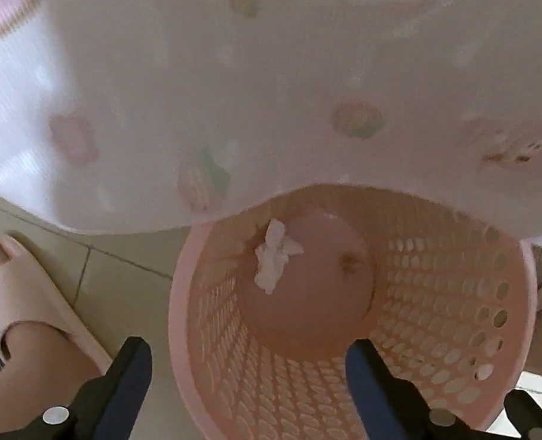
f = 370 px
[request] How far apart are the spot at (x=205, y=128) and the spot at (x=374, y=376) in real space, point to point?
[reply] About 10.9 centimetres apart.
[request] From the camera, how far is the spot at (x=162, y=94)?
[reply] The spot at (x=162, y=94) sits about 11.8 centimetres away.
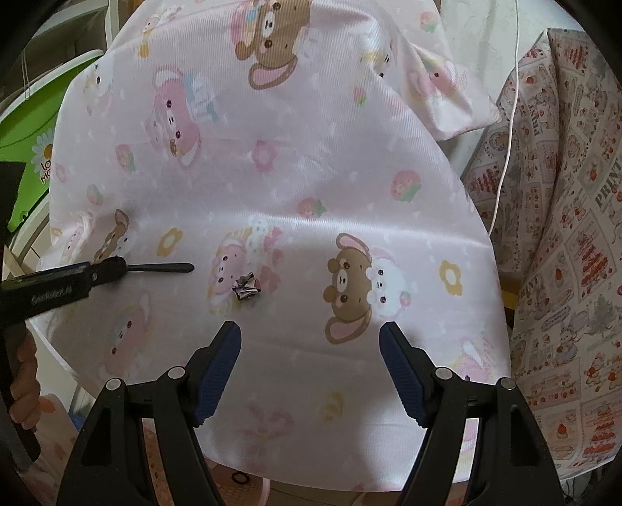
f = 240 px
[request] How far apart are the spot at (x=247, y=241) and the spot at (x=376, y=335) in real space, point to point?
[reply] About 13.2 centimetres apart.
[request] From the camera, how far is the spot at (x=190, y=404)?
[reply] The spot at (x=190, y=404) sits about 6.0 centimetres away.
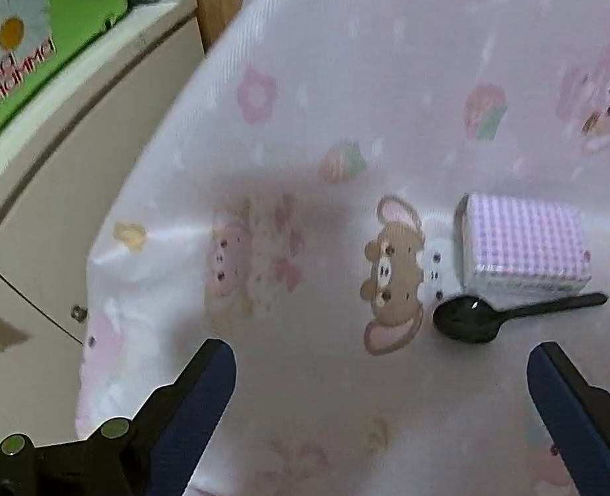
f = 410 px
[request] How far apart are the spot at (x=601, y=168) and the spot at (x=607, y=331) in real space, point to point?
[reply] About 10.2 centimetres apart.
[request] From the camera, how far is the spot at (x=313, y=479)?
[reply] The spot at (x=313, y=479) sits about 17.0 centimetres away.
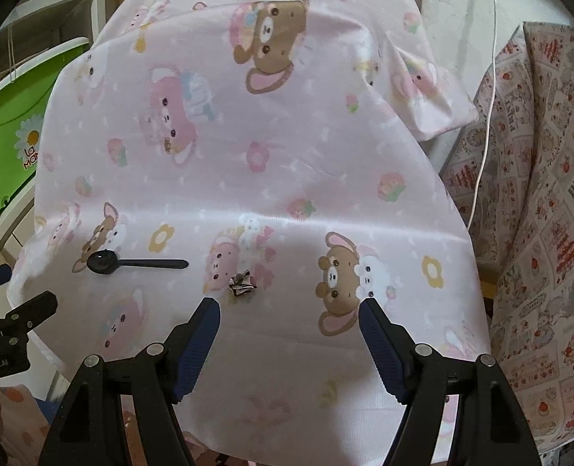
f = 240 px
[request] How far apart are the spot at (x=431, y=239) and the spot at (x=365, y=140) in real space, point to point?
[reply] About 13.3 centimetres apart.
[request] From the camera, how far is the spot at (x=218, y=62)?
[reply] The spot at (x=218, y=62) sits about 13.5 centimetres away.
